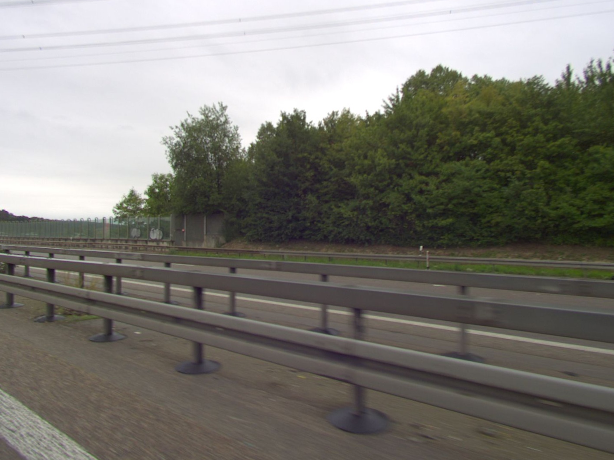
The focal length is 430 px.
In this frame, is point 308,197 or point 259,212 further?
point 259,212

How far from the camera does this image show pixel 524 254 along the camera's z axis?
88.9ft

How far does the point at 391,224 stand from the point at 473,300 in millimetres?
20469

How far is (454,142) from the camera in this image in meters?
31.1

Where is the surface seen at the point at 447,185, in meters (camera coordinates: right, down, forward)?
(9.10, -2.81, 28.78)

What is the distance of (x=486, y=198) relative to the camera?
92.2 feet

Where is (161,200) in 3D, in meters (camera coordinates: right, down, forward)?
(-15.91, -3.12, 46.47)

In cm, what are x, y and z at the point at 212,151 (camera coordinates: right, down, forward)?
(-929, -743, 4184)

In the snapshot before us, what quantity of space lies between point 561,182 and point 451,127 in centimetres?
814

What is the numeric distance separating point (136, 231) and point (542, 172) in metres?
37.1

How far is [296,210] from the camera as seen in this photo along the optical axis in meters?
35.7

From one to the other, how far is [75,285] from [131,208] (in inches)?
1725

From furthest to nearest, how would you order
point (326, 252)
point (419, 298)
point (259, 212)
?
point (259, 212) → point (326, 252) → point (419, 298)

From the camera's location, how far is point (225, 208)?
40925mm

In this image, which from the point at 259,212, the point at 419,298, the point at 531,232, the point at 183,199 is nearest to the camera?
the point at 419,298

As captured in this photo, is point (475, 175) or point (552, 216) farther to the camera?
point (475, 175)

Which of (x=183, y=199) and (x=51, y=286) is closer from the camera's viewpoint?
(x=51, y=286)

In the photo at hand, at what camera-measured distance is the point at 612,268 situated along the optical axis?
2129 centimetres

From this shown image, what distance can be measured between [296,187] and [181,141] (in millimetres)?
13728

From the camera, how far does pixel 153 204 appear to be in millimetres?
47667

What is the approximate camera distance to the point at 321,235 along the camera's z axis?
3423 cm

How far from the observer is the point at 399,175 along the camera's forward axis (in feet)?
110

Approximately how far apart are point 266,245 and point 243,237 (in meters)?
4.58
